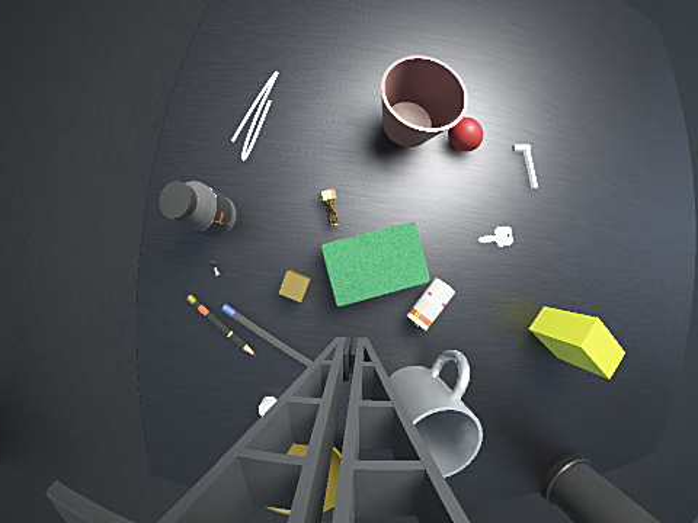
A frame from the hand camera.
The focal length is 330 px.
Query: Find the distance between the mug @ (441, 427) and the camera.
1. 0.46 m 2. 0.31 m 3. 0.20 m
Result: 2. 0.31 m
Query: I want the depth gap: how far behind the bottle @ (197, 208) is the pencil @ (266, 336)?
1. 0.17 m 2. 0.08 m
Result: 2. 0.08 m
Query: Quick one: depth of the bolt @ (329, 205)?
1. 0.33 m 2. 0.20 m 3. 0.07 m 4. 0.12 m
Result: 1. 0.33 m
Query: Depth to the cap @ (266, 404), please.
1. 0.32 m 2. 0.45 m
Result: 1. 0.32 m
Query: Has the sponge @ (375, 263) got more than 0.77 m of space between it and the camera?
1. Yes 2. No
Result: 2. No
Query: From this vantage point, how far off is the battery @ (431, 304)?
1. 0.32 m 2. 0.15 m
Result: 1. 0.32 m
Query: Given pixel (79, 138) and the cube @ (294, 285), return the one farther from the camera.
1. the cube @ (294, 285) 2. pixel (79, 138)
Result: 2. pixel (79, 138)
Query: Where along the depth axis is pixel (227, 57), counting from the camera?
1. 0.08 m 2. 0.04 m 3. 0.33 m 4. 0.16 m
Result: 3. 0.33 m
